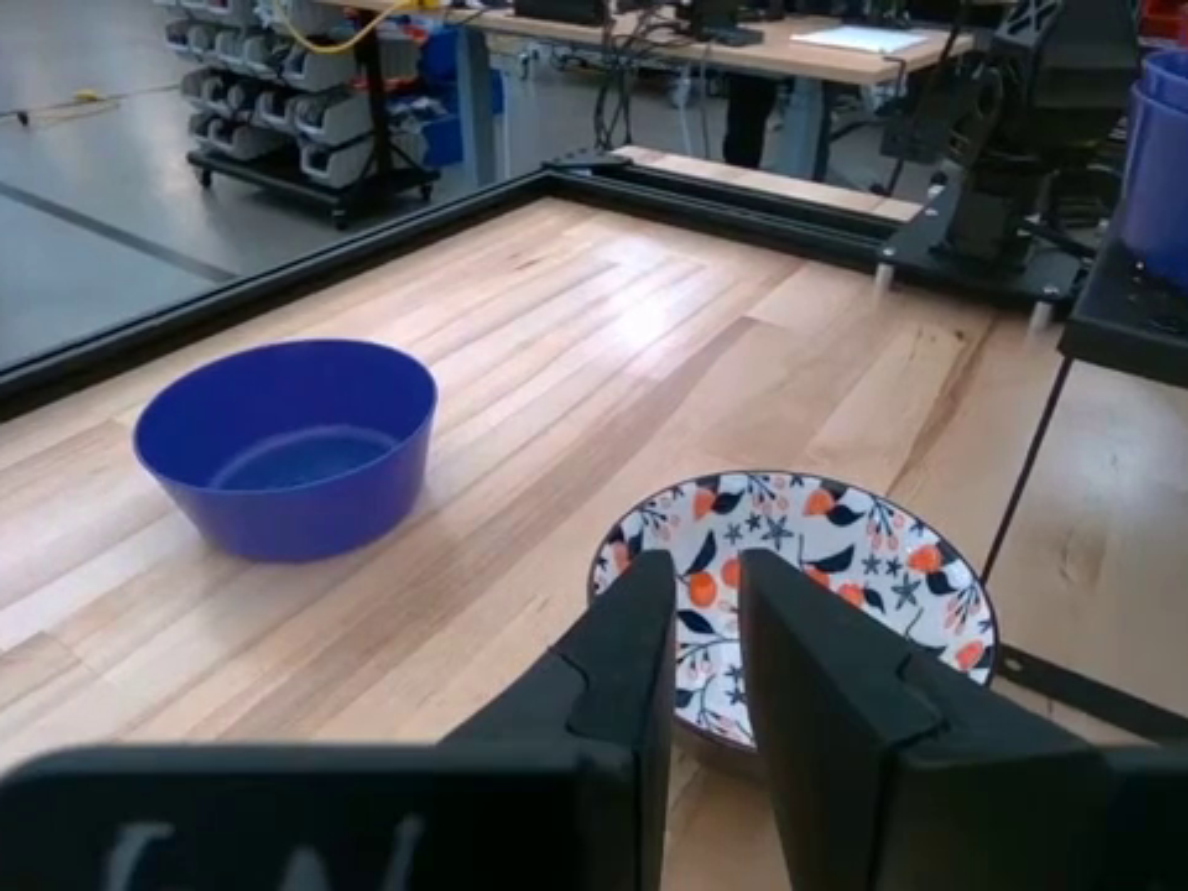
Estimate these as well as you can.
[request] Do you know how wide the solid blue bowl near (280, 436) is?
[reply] approximately 0.112 m
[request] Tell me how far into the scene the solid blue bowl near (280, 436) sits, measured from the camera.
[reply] approximately 0.383 m
